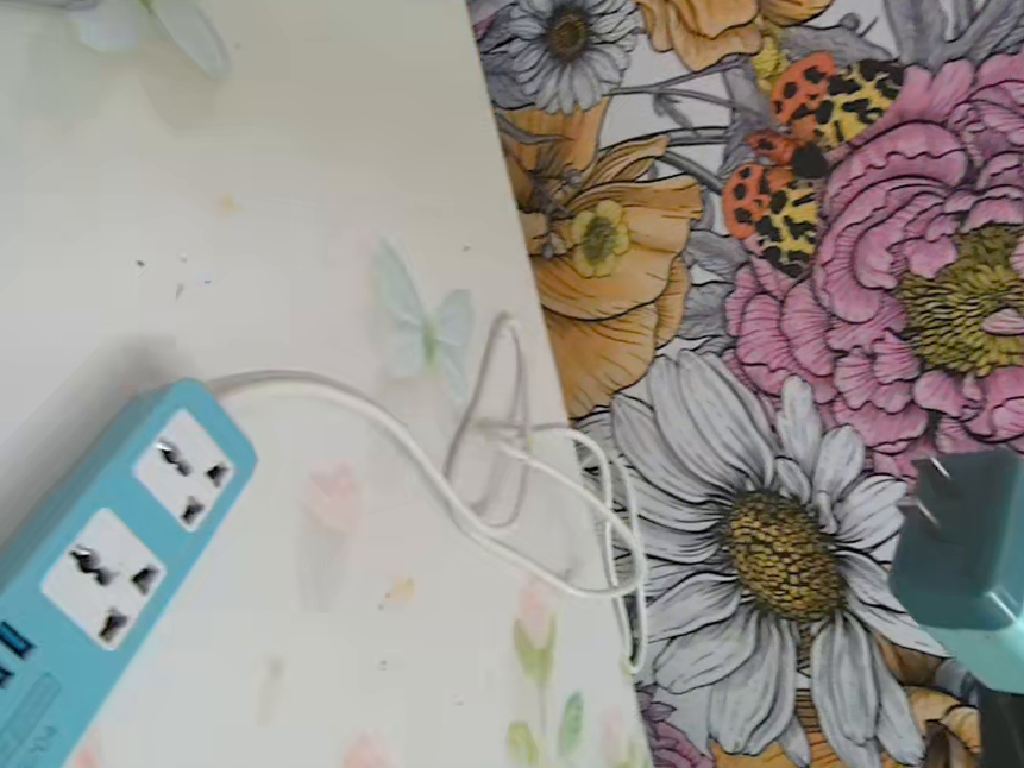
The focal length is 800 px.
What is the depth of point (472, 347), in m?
0.56
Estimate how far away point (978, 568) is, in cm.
18.2
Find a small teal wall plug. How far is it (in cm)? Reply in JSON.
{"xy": [981, 586], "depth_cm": 17.9}
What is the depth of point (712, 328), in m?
0.67
